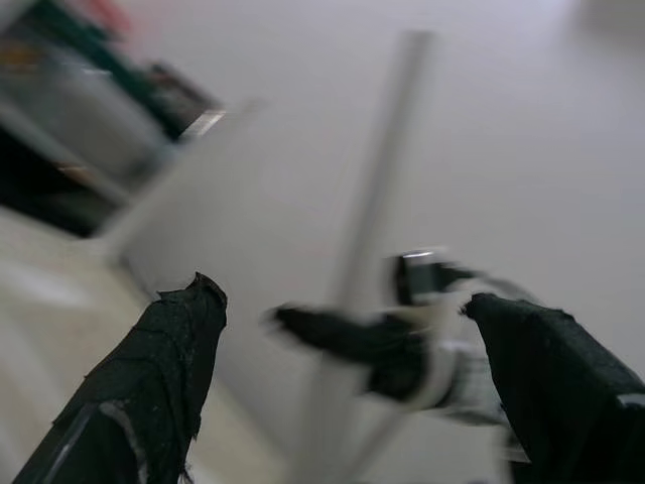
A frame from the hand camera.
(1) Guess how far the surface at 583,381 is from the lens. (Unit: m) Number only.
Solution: 0.065
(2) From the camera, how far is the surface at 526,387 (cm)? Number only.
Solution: 7.9
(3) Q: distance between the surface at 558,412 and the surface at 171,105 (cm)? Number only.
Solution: 98.1
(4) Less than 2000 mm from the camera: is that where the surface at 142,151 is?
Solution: yes
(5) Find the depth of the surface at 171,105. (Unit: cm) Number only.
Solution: 90.5
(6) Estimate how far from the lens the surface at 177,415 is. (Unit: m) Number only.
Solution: 0.068
